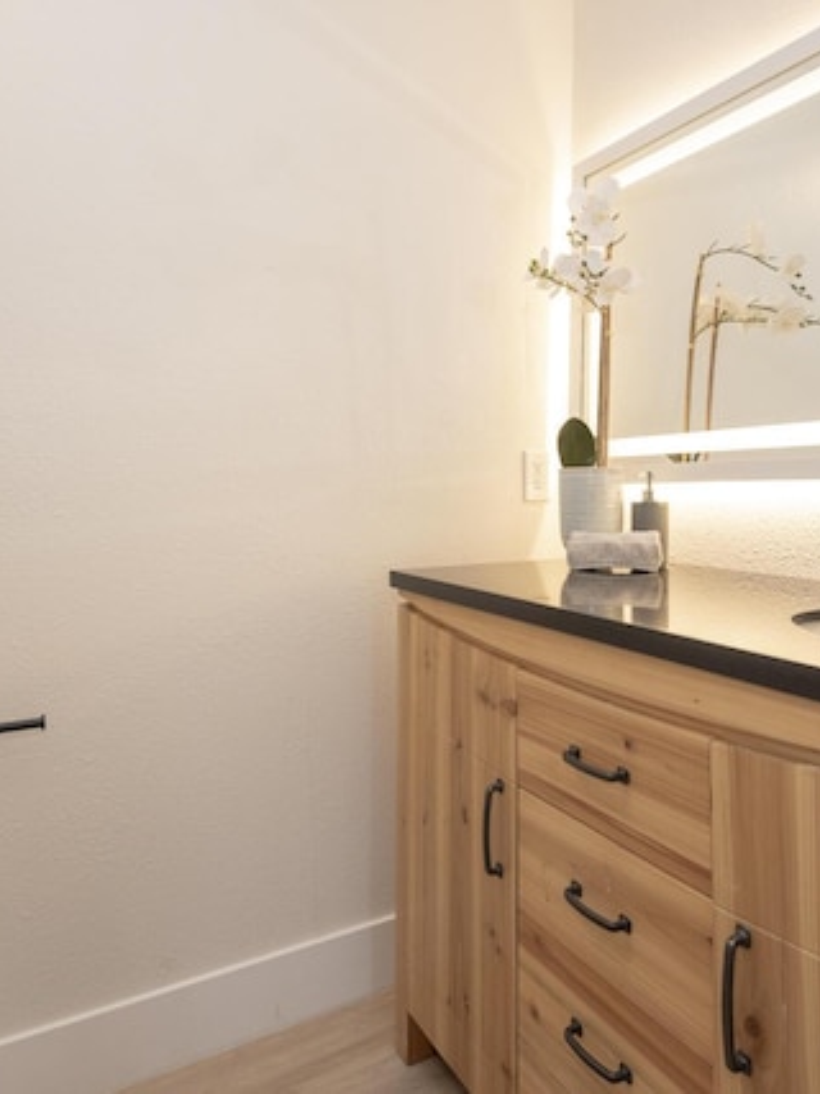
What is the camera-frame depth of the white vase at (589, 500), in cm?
158.8
